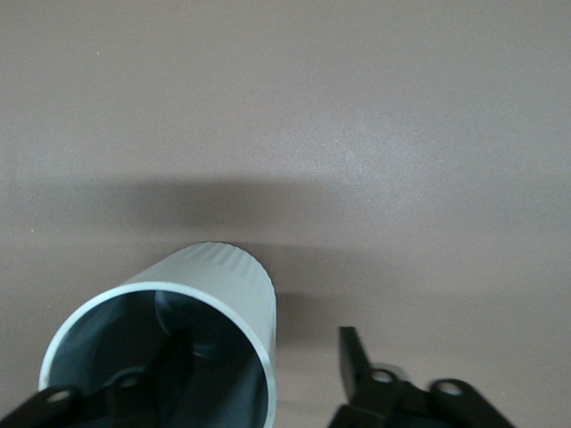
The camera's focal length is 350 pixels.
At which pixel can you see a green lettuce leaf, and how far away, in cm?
Not in the image.
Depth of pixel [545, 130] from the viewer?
About 20.5 cm.
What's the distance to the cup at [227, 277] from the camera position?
About 16.2 cm.
